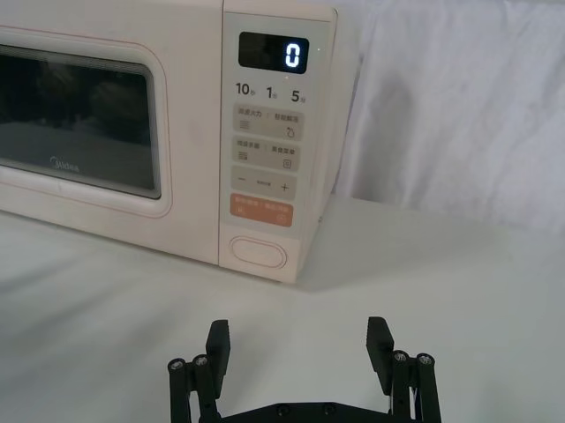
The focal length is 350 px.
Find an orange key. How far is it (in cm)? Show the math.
Position in the image: (260, 210)
Edge pixels: (230, 203), (292, 216)
Size in the image = √((292 − 230)² + (216 − 203)²) = 63 px
Actual size ≈ 5.9 cm
Distance = focal length × actual size ÷ size in the image = 350 × 5.9 ÷ 63 = 32.8 cm
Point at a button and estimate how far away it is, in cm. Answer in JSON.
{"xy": [259, 252], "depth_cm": 33.8}
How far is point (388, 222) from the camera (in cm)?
50.9
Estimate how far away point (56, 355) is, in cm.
26.5
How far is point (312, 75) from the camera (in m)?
0.254
